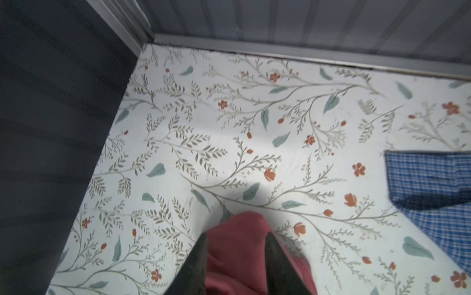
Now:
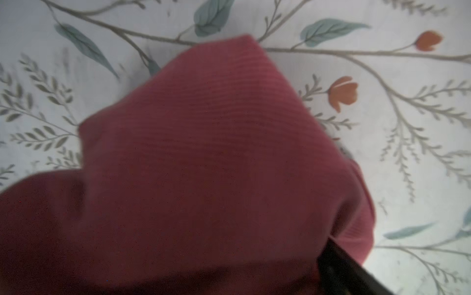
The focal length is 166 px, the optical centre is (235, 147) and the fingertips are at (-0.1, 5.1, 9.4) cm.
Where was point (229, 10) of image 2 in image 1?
[256, 193]
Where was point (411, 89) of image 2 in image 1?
[326, 230]
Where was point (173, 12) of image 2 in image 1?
[235, 191]
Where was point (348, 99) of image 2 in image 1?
[302, 231]
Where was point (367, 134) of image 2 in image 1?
[312, 248]
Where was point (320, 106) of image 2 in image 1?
[291, 233]
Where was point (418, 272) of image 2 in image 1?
out of view
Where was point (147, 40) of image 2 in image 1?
[224, 199]
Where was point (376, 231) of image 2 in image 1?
out of view
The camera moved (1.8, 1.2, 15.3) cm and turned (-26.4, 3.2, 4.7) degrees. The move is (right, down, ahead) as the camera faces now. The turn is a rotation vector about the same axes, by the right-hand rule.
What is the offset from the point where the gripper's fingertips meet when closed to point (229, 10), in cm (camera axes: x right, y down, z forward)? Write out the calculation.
Same point in image 1: (256, 193)
Lens distortion: small, but non-square pixels can throw off triangulation
Estimated depth ≈ 8.2 cm
Right of the camera ≈ -0.3 cm
Down from the camera ≈ -6.3 cm
Offset = (right, down, depth) − fingertips = (-0.3, -6.3, 8.2) − (-0.1, 5.1, 9.4) = (-0.2, -11.4, -1.2) cm
Between the fingers? no
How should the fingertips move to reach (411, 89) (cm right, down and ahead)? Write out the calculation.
Same point in image 1: (326, 230)
Lens distortion: small
Corrected for the turn = (326, 230) rotated by (26.4, -3.2, -4.7) degrees = (309, 140)
Shift in x = 309 − 411 = -102 px
Pixels from centre = 309 − 235 = 74 px
Depth = (focal length × move right − pixels from centre × move ahead) / shift = (166 × 1.8 − 74 × 15.3) / (-102) = (298.8 − 1132.2) / (-102) = -833.4 / (-102) = 8.2 cm
Right of the camera ≈ 8.8 cm
Down from the camera ≈ -2.7 cm
Offset = (right, down, depth) − fingertips = (8.8, -2.7, 8.2) − (-0.1, 5.1, 9.4) = (8.9, -7.8, -1.2) cm
Between the fingers? no
